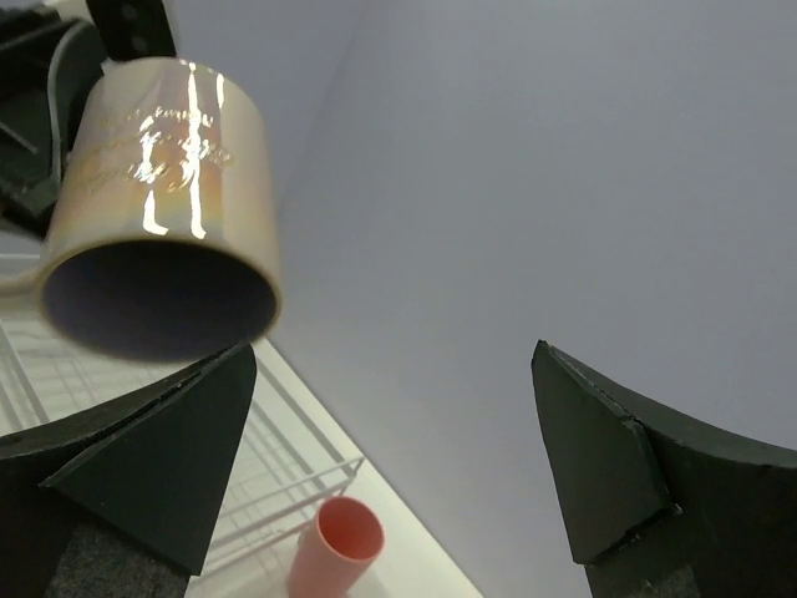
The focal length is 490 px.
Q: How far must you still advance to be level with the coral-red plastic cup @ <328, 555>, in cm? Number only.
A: 2.8
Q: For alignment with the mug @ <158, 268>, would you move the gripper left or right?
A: left
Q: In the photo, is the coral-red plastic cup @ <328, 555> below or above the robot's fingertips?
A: below
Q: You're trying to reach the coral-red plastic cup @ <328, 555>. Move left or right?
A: left
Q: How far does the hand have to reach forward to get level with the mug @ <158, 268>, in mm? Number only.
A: 72
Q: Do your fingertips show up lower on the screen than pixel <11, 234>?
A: yes
